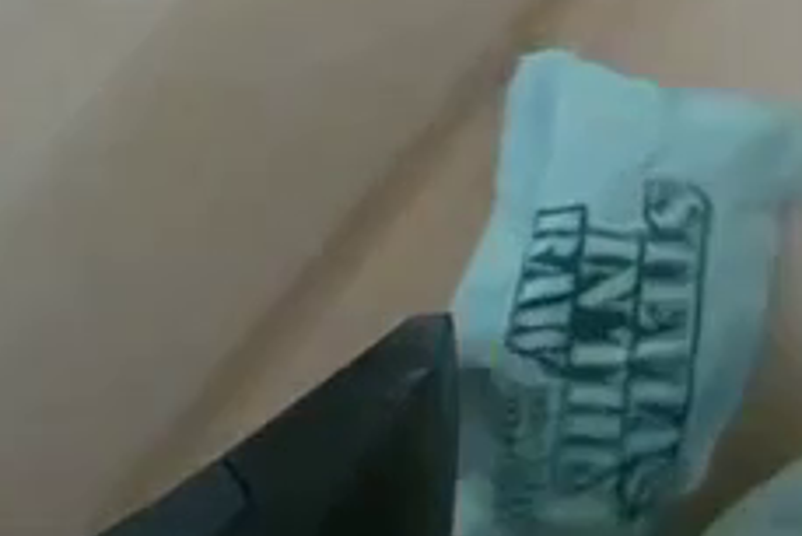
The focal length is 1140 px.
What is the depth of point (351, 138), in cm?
12.3
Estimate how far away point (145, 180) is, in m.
0.125
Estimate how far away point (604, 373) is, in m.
0.109
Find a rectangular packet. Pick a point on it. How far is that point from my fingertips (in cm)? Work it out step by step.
Where the fingertips would meet: pixel (661, 366), depth: about 11.0 cm
Rectangular packet: pixel (611, 296), depth: about 11.0 cm
Forward = object depth - fingertip depth = 11.0 - 11.0 = 0.0 cm
Right of the fingertips: about -0.5 cm
Down from the fingertips: about -0.7 cm
Straight-line distance = sqrt(forward^2 + right^2 + down^2) = sqrt(0.0^2 + (-0.5)^2 + (-0.7)^2) = 0.9 cm
